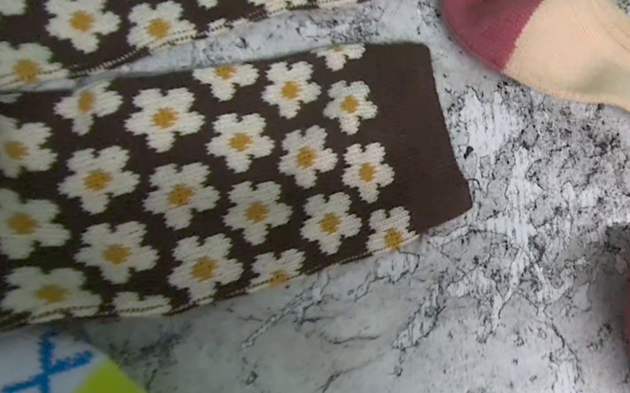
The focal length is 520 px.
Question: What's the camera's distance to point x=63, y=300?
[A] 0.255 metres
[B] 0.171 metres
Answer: [B]

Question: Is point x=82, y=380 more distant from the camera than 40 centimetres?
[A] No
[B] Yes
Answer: [A]

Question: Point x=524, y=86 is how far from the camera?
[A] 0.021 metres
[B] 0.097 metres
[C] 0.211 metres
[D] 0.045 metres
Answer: [C]

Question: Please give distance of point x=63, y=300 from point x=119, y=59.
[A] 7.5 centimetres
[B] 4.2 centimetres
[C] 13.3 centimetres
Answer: [A]

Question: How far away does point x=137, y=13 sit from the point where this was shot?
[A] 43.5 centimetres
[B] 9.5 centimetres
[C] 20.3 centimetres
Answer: [C]

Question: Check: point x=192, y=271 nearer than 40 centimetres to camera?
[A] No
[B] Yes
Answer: [B]

